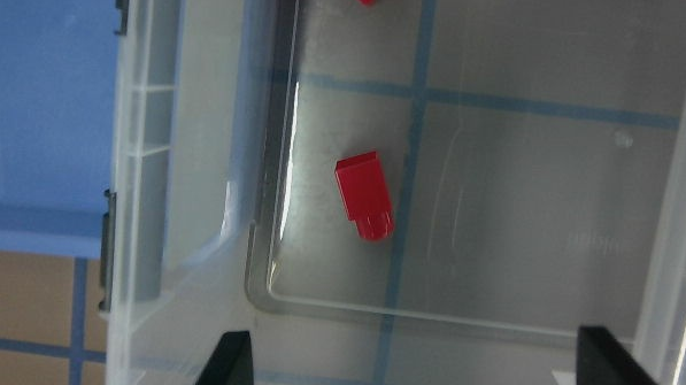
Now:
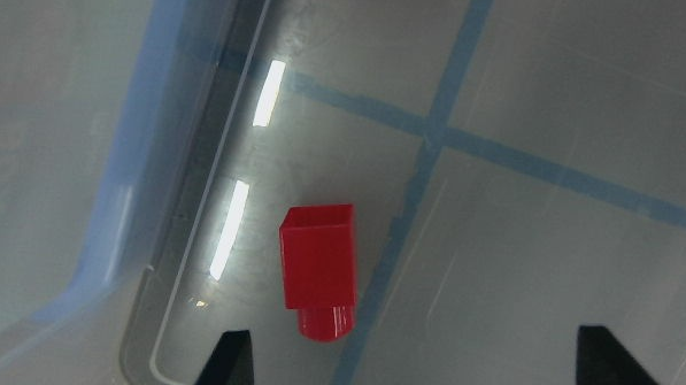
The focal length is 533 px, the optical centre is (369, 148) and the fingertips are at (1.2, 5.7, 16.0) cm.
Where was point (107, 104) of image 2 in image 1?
[228, 112]
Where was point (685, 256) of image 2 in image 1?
[604, 139]
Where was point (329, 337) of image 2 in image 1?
[381, 236]
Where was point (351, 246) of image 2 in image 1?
[380, 172]
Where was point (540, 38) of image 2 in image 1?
[472, 19]
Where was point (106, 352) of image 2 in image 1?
[237, 283]
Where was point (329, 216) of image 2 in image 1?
[363, 158]
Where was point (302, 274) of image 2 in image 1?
[354, 195]
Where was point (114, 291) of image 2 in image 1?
[238, 238]
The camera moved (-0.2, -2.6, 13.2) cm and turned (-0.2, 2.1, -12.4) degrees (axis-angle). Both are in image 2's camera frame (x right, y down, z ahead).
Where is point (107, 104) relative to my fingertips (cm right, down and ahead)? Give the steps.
In image 1: (228, 112)
Lens distortion: small
With the camera's turn undone = (228, 112) rotated by (0.2, -2.1, 12.4) degrees = (218, 78)
Disparity in x = 218 - 107 = 111 px
Pixels from centre = 218 - 369 = -151 px
Depth = (focal length × move right - pixels from centre × move ahead) / disparity = (533 × (-0.2) - (-151) × 13.2) / 111 = (-106.6 - (-1993.2)) / 111 = 1886.6 / 111 = 17.0 cm
Right of the camera = (x - centre x) × depth / focal length = (107 - 369) × 17.0 / 533 = -8.4 cm
Down from the camera = (y - centre y) × depth / focal length = (104 - 148) × 17.0 / 533 = -1.4 cm
From the fingertips = (right, down, depth) - fingertips = (-8.4, -1.4, 17.0) - (1.2, 5.7, 16.0) = (-9.6, -7.1, 1.0) cm
Between the fingers? no
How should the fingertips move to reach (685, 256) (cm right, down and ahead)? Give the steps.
In image 1: (604, 139)
Lens distortion: small
With the camera's turn undone = (604, 139) rotated by (0.2, -2.1, 12.4) degrees = (578, 185)
Disparity in x = 578 - 685 = -107 px
Pixels from centre = 578 - 369 = 209 px
Depth = (focal length × move right - pixels from centre × move ahead) / disparity = (533 × (-0.2) - 209 × 13.2) / (-107) = (-106.6 - 2758.8) / (-107) = -2865.4 / (-107) = 26.8 cm
Right of the camera = (x - centre x) × depth / focal length = (685 - 369) × 26.8 / 533 = 15.9 cm
Down from the camera = (y - centre y) × depth / focal length = (256 - 148) × 26.8 / 533 = 5.4 cm
From the fingertips = (right, down, depth) - fingertips = (15.9, 5.4, 26.8) - (1.2, 5.7, 16.0) = (14.7, -0.3, 10.8) cm
Between the fingers? no
